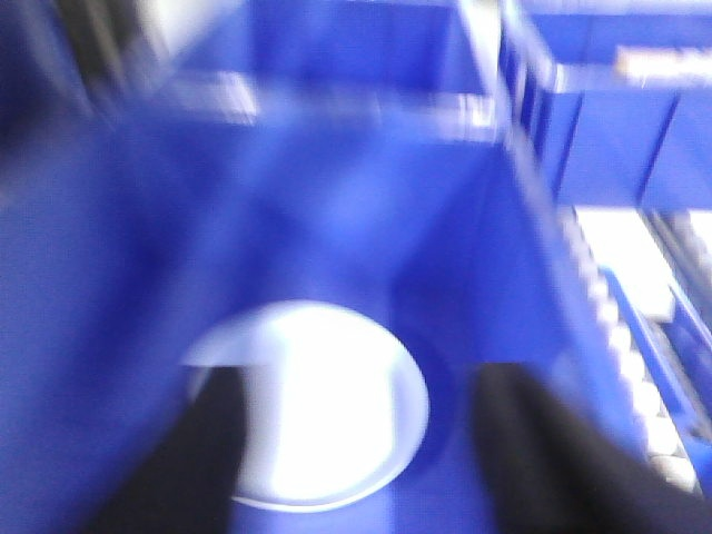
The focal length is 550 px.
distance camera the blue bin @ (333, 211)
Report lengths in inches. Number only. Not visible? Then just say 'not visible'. 19.3
